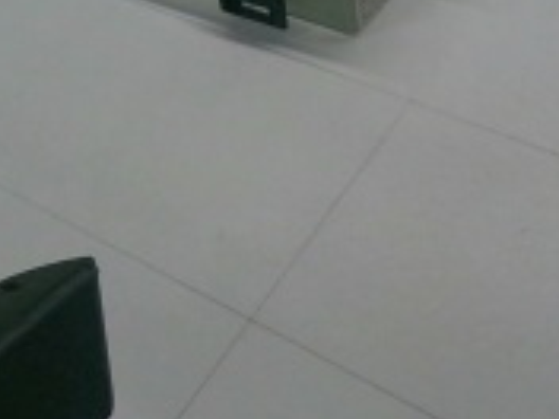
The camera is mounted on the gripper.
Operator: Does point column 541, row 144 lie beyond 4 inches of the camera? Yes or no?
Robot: Yes
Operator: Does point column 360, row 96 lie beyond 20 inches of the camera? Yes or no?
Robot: No
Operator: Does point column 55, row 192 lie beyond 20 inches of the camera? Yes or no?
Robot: No
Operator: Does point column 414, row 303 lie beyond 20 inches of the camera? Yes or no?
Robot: No
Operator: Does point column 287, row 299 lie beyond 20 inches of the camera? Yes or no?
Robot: No
